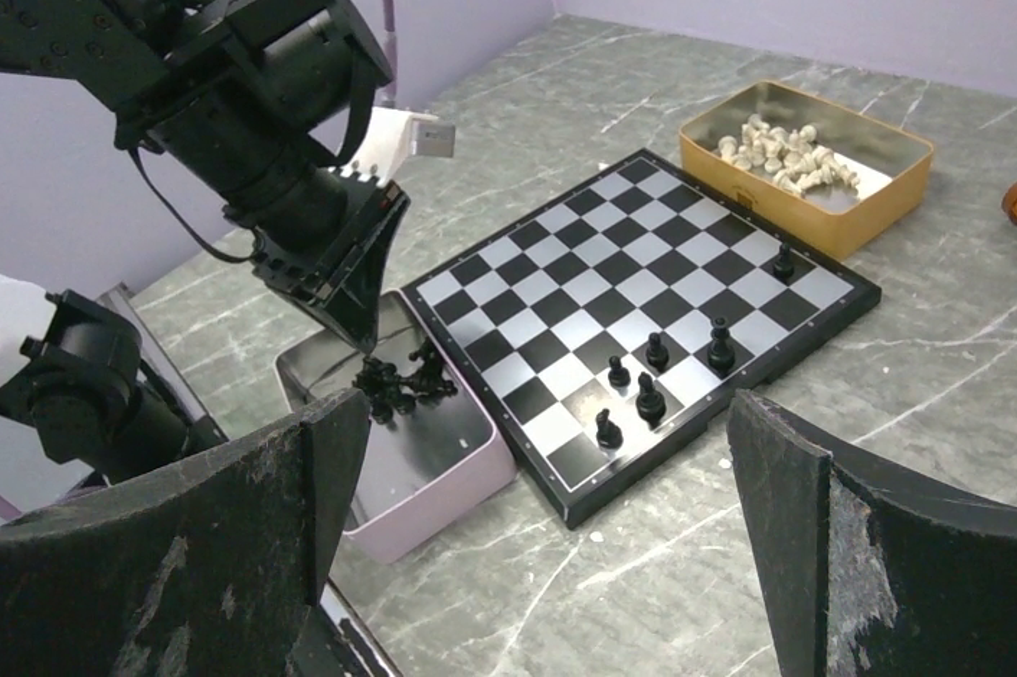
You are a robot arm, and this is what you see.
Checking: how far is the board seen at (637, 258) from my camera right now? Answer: It's roughly 52.5 cm from the lens.
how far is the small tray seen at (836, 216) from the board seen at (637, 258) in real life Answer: It's about 15.6 cm.
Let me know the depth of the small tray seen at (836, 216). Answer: I'd estimate 46.3 cm.
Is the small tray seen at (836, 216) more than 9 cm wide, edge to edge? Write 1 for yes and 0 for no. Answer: 1
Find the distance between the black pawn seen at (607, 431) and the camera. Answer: Around 41.0 cm.
